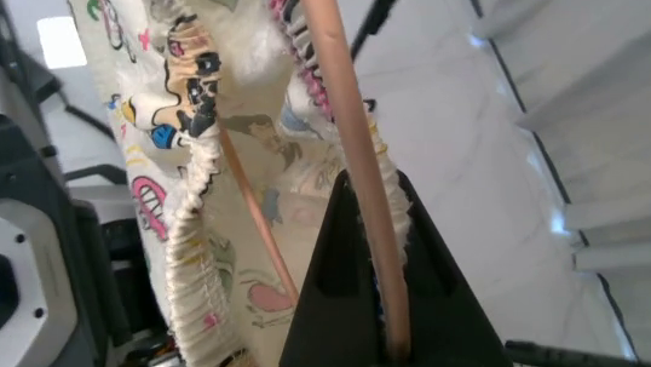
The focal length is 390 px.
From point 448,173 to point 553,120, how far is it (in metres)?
0.445

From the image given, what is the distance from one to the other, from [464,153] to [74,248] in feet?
4.193

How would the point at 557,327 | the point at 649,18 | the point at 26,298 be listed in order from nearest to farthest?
the point at 26,298 → the point at 649,18 → the point at 557,327

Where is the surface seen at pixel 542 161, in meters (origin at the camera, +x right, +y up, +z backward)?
(0.823, 0.082, -1.456)

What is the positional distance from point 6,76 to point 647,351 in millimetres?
1769

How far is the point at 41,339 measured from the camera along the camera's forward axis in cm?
29.7

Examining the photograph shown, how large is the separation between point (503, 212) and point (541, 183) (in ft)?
0.717

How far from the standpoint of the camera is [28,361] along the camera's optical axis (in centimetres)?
29.3

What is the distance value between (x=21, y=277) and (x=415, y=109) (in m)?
1.265

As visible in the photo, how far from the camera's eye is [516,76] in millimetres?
1495

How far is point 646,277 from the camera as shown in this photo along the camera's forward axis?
1201 mm

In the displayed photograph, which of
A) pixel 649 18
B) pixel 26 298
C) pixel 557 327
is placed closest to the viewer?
pixel 26 298

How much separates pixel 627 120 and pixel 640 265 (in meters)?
0.450

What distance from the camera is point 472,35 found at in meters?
1.547

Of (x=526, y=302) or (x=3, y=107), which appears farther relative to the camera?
(x=526, y=302)

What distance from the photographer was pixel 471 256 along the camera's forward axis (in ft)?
4.221

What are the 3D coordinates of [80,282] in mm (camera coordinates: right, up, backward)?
(-205, -83, -329)

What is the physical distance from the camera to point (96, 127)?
43.91 inches

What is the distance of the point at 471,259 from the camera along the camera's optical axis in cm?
128.2

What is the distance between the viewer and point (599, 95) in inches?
48.28

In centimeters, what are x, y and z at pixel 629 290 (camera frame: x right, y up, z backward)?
(101.9, -35.7, -126.6)

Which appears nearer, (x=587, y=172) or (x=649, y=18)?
(x=649, y=18)

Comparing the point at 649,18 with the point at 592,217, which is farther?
the point at 592,217
